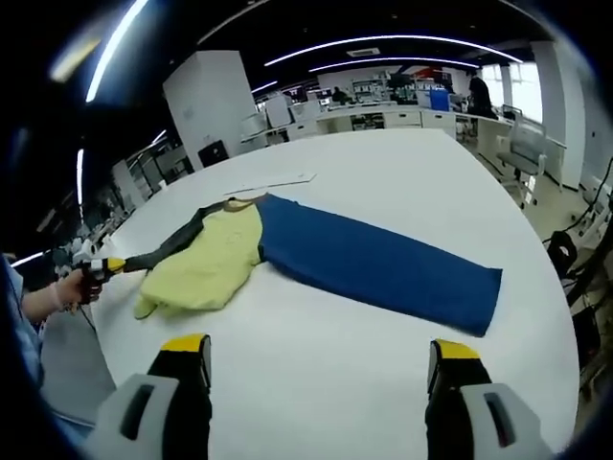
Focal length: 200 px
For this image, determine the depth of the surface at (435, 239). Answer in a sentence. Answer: From where the picture was taken, the surface at (435, 239) is about 0.232 meters away.
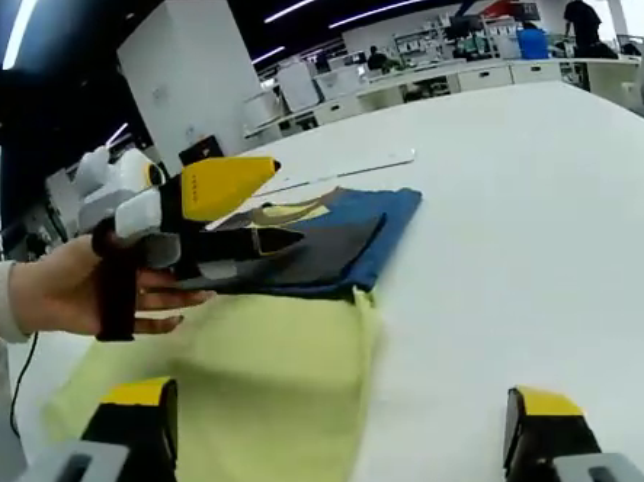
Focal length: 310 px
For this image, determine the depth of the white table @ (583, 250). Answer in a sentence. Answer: From where the picture was taken, the white table @ (583, 250) is about 0.152 meters away.
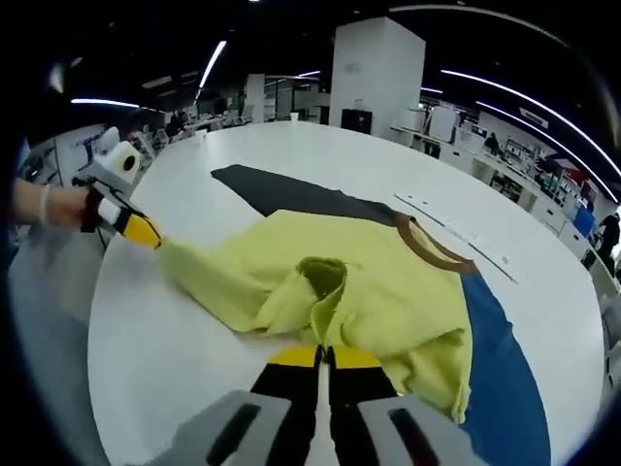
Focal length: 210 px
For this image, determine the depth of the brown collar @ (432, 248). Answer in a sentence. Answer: From where the picture was taken, the brown collar @ (432, 248) is about 0.252 meters away.
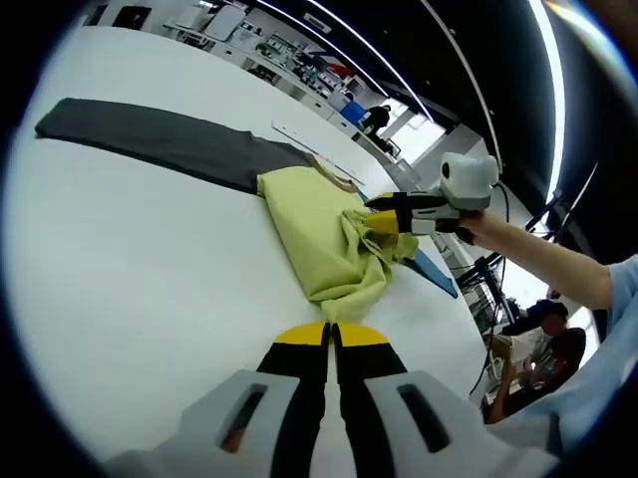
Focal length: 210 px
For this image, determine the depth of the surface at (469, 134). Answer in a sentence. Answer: From where the picture was taken, the surface at (469, 134) is about 3.430 meters away.
